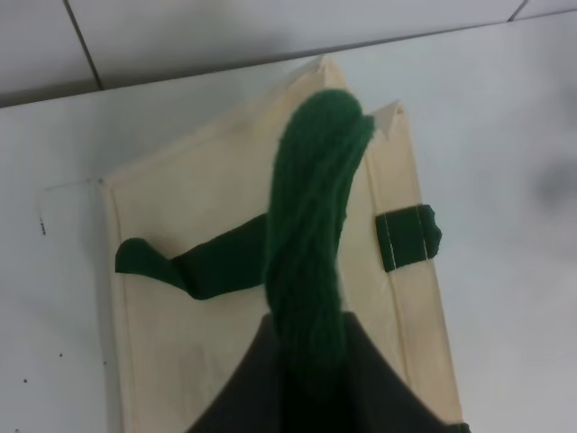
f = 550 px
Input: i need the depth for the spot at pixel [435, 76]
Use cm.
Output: 48.4 cm
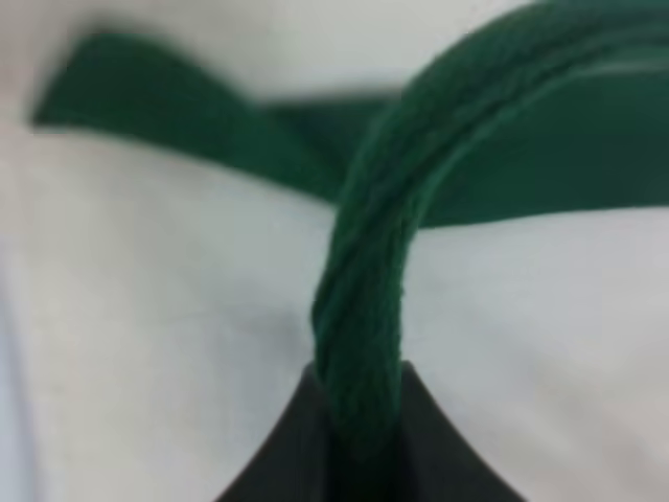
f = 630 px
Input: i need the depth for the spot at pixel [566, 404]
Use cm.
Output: 22.0 cm
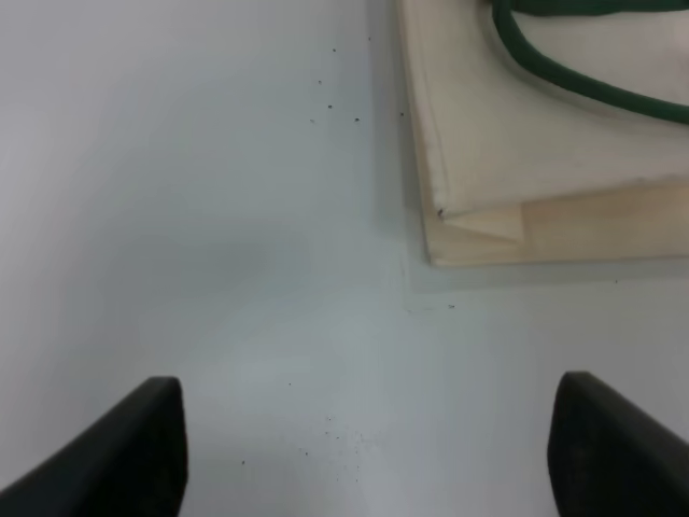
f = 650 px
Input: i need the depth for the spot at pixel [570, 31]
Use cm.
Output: 46.7 cm
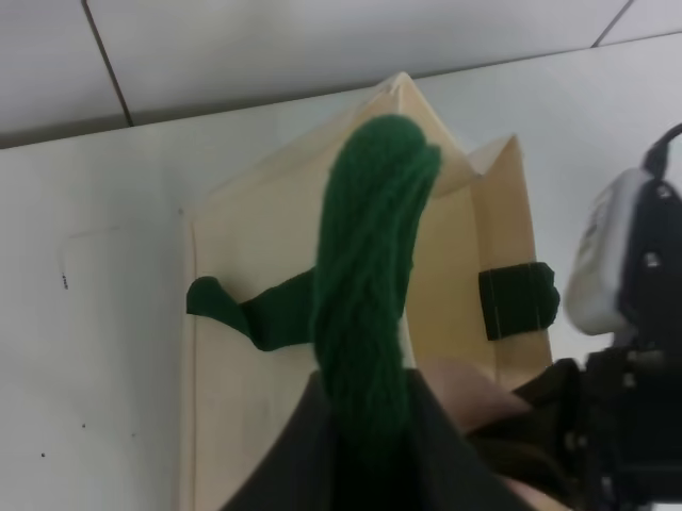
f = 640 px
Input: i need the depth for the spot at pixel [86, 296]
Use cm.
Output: 41.9 cm
